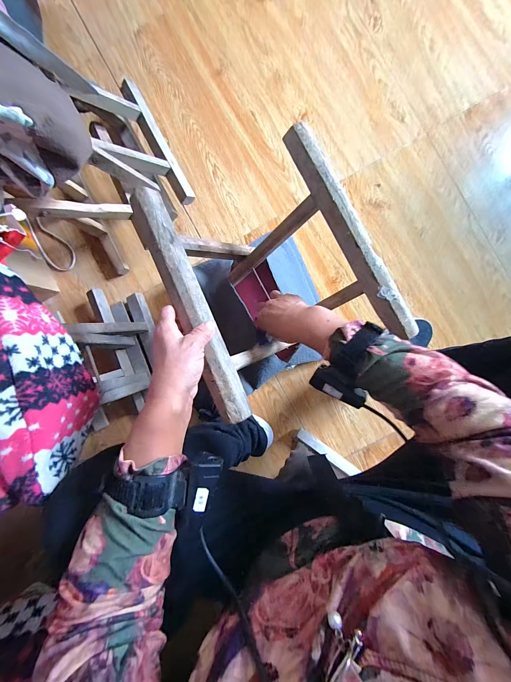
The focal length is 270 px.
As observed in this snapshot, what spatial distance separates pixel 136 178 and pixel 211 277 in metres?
0.270

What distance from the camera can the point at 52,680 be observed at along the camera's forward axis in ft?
0.623

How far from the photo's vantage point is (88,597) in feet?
0.722

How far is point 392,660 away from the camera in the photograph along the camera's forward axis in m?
0.172

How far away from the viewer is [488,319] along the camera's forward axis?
64.7 centimetres

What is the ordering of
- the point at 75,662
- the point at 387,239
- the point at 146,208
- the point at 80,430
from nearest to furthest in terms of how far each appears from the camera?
the point at 75,662 < the point at 146,208 < the point at 80,430 < the point at 387,239

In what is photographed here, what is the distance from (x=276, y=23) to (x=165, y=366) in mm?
936

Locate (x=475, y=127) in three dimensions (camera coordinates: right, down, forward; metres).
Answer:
(0.531, -0.514, 0.649)

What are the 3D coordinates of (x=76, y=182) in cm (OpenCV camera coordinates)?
(-44.1, -39.1, 66.4)

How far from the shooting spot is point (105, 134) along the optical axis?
637 millimetres

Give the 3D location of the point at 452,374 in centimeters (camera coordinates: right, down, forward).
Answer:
(18.0, 3.0, 24.5)

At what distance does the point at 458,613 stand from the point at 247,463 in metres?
0.527

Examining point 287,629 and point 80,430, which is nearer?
point 287,629

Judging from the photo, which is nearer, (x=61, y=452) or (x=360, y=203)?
(x=61, y=452)

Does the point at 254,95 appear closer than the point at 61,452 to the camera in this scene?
No

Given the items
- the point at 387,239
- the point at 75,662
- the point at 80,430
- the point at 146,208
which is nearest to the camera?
the point at 75,662

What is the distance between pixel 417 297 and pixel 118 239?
0.747 metres

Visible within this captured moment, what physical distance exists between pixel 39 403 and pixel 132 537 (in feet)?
0.621

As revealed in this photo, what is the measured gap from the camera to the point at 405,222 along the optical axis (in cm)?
65.7

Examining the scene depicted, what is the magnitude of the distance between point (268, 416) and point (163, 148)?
687 mm

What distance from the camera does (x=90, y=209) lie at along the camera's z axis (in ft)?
1.830

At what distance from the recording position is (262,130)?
2.224ft

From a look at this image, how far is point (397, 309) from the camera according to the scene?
0.348 m
